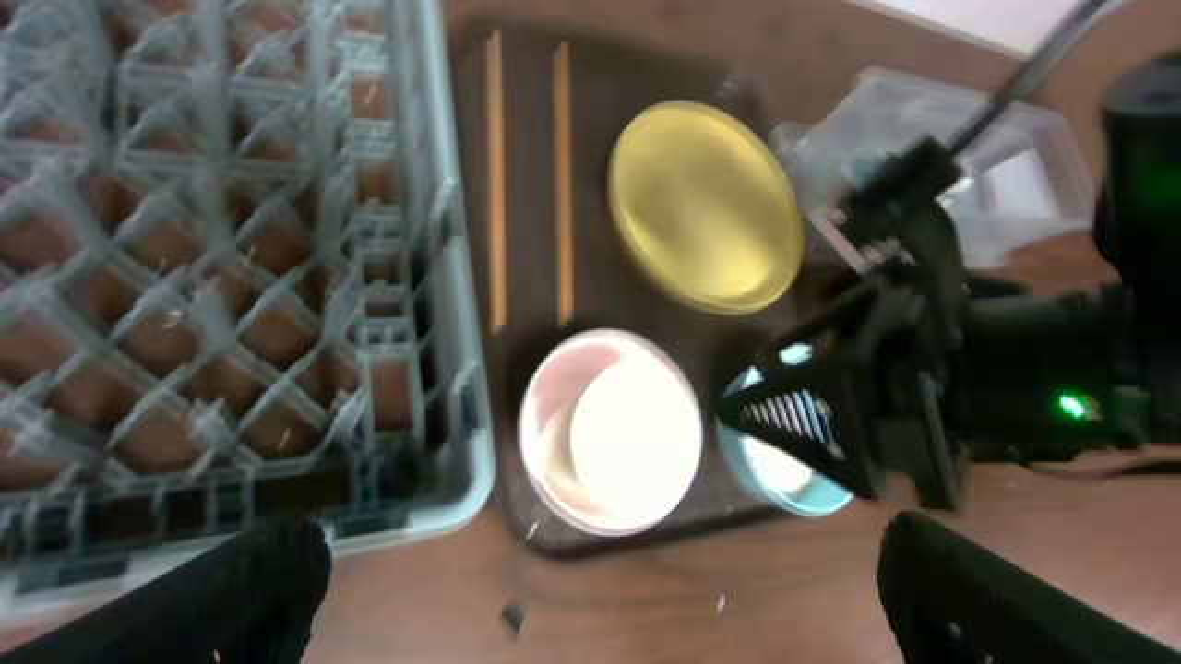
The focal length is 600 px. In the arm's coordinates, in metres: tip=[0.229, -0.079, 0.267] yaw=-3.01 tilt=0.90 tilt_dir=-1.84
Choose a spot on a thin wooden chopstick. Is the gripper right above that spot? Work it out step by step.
Thin wooden chopstick: pixel (563, 172)
Going straight down, the gripper lands at: (400, 544)
Gap right in the picture ≈ 0.104 m
Gap up in the picture ≈ 0.267 m
Picture right, in the arm's axes = (cos(yaw), sin(yaw)) = (cos(-3.01), sin(-3.01)) = (-0.991, -0.131)
Picture up, in the arm's axes = (-sin(yaw), cos(yaw)) = (0.131, -0.991)
Move = gap right × picture right + gap up × picture up = 0.104 × (-0.991, -0.131) + 0.267 × (0.131, -0.991) = (-0.068, -0.278) m
Goal = tip + move = (0.229, -0.079) + (-0.068, -0.278) = (0.161, -0.357) m
Length of the move = √((-0.068)² + (-0.278)²) = 0.286 m
Lined up (within 0.02 m)? 0.286 ≥ 0.02, so no
